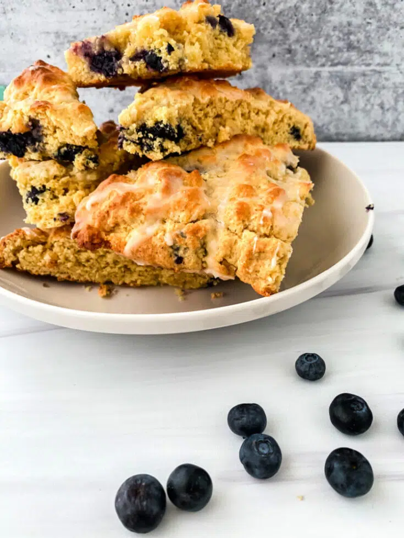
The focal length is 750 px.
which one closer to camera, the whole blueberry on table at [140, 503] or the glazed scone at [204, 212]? The whole blueberry on table
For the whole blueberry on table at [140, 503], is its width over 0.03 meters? No
